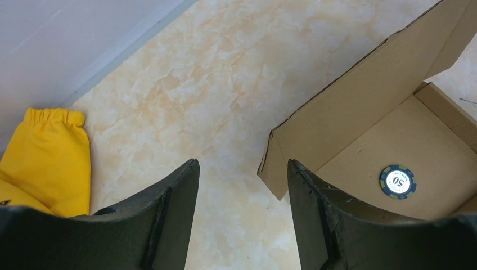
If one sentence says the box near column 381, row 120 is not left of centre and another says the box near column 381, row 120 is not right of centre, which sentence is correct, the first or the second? the first
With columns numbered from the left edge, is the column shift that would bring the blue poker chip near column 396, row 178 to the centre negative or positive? negative
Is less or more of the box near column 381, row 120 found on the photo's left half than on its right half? less
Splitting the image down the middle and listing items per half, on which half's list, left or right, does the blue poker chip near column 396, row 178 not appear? left
